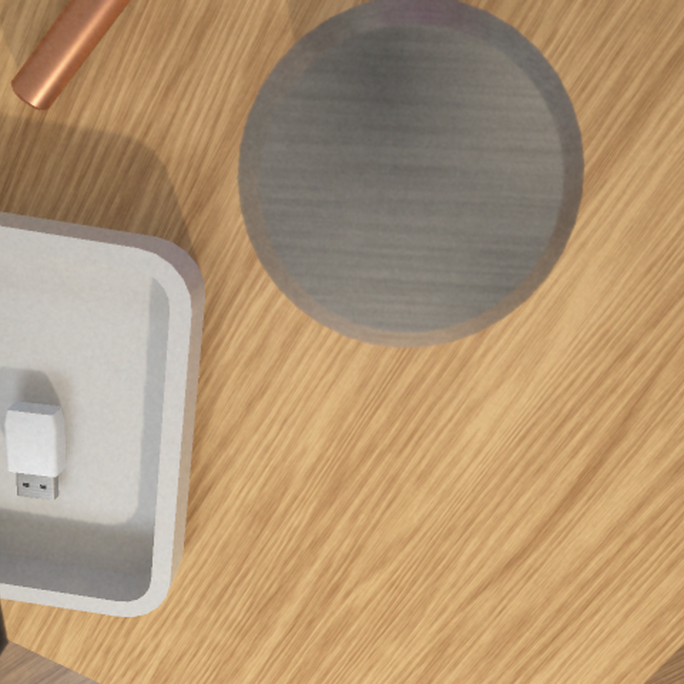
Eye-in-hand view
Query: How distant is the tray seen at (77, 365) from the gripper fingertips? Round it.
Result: 21 cm.
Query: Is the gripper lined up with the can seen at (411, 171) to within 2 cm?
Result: No.
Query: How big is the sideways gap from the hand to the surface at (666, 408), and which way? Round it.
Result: 11 cm right.
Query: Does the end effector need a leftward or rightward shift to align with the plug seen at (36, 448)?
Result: Left.
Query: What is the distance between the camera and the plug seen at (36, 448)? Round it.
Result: 26 cm.
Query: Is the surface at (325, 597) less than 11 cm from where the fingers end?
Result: No.
